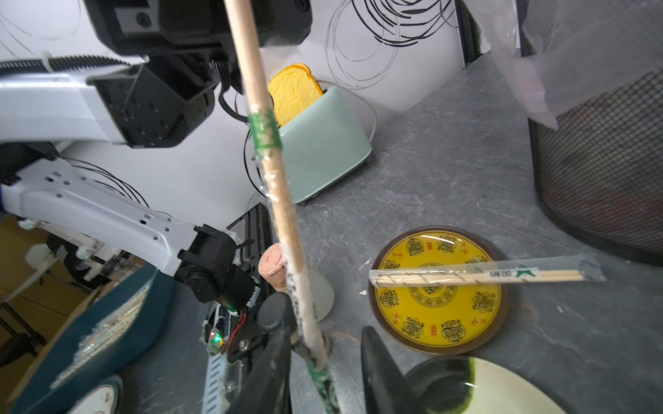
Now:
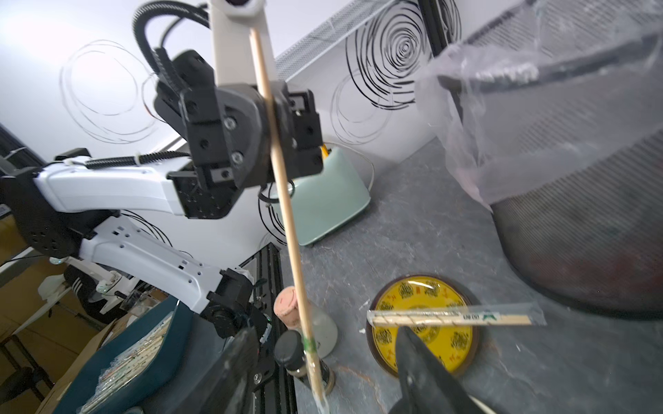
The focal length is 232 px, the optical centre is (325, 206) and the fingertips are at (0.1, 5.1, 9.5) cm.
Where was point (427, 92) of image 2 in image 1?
out of view
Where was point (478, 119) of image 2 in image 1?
out of view
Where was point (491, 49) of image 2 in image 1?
out of view
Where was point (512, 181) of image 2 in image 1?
[610, 64]
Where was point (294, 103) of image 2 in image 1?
out of view
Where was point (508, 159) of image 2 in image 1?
[611, 20]
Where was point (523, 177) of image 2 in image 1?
[633, 52]
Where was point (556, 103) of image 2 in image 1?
out of view
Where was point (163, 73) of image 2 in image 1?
out of view
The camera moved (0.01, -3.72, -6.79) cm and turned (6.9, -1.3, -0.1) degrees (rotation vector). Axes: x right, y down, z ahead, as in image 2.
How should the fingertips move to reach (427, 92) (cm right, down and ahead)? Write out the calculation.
Same point in image 1: out of view, so can't triangulate
Estimated depth ≈ 23.2 cm
Right of the camera ≈ 10.3 cm
Down from the camera ≈ -10.6 cm
Offset = (right, down, depth) - fingertips = (10.3, -10.6, 23.2) - (0.1, 5.1, 9.5) = (10.2, -15.7, 13.7) cm
Between the fingers? no
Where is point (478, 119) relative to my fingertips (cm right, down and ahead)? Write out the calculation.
Same point in image 1: out of view, so can't triangulate
Estimated depth ≈ 18.3 cm
Right of the camera ≈ 12.1 cm
Down from the camera ≈ -6.4 cm
Offset = (right, down, depth) - fingertips = (12.1, -6.4, 18.3) - (0.1, 5.1, 9.5) = (12.0, -11.5, 8.8) cm
Between the fingers? no
